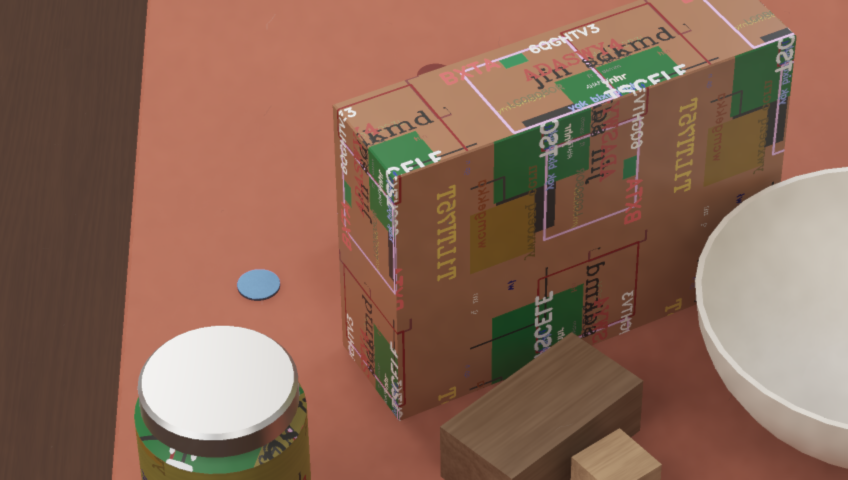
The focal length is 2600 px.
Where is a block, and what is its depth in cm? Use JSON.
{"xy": [542, 417], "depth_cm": 124.9}
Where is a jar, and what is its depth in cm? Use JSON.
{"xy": [221, 409], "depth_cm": 113.6}
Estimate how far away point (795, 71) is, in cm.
150.1
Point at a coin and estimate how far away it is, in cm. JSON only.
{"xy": [258, 285], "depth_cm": 136.8}
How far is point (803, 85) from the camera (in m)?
1.492
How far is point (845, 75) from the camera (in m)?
1.498
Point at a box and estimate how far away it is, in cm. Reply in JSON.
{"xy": [549, 189], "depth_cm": 124.5}
